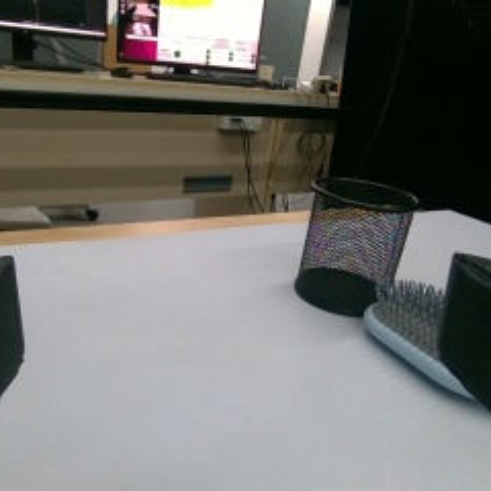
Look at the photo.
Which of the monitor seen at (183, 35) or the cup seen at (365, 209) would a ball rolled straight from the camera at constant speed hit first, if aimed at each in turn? the cup
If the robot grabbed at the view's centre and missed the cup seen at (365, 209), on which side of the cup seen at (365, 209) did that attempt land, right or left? left
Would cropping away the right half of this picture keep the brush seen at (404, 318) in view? no
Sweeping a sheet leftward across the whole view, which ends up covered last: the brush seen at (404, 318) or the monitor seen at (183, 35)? the monitor
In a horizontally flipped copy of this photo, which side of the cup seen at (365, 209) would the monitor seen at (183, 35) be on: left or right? right
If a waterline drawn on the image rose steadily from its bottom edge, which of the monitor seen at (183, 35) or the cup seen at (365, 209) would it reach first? the cup
